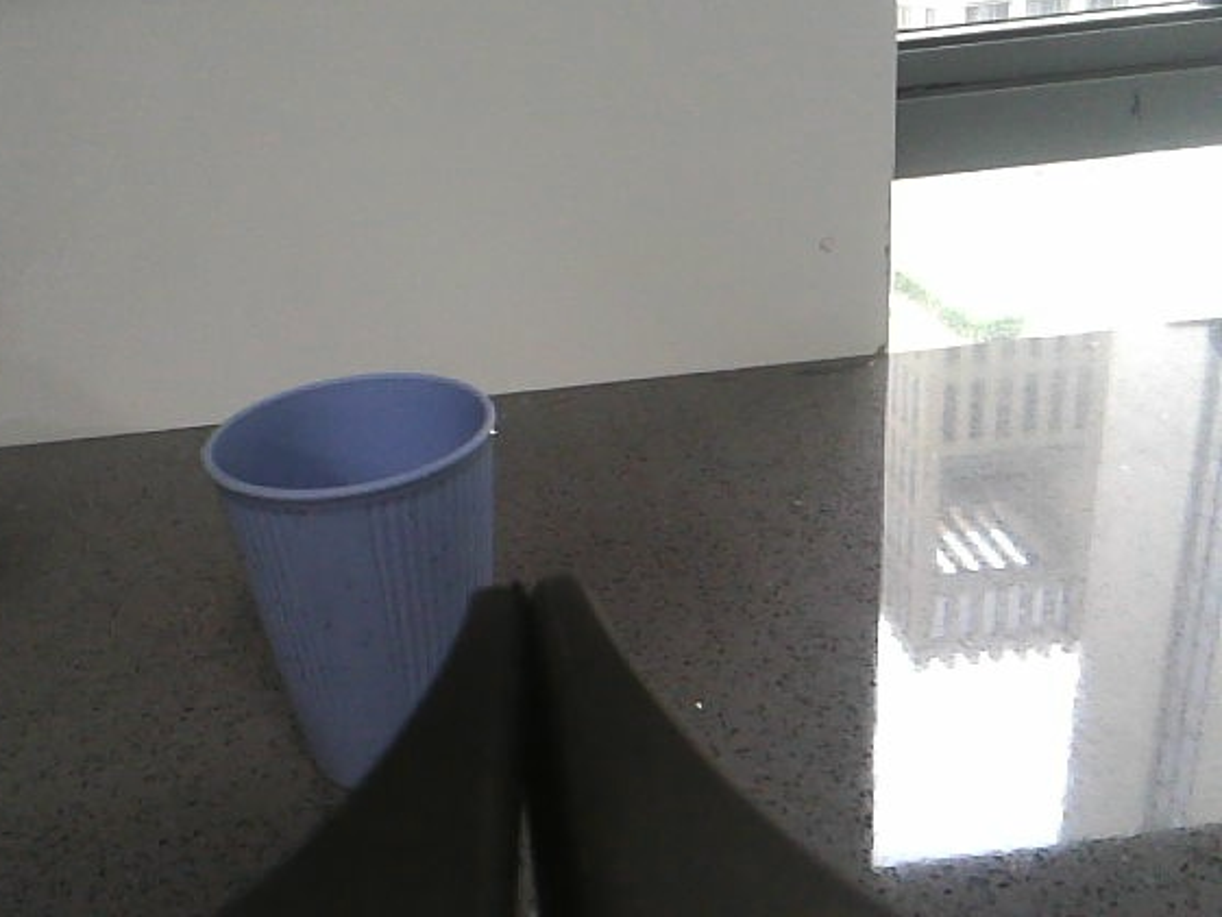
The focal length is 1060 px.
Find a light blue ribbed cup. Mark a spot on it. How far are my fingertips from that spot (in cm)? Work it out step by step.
Where the fingertips would meet: at (539, 661), depth ≈ 11.7 cm
Light blue ribbed cup: at (373, 515), depth ≈ 26.8 cm
Ahead = object depth − fingertip depth = 26.8 − 11.7 = 15.1 cm
Right of the fingertips ≈ -4.1 cm
Down from the fingertips ≈ 0.4 cm
Straight-line distance = √(ahead² + right² + down²) = √(15.1² + (-4.1)² + 0.4²) = 15.7 cm
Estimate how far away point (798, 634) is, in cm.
37.2
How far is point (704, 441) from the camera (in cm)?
51.6
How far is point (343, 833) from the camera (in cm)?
7.0
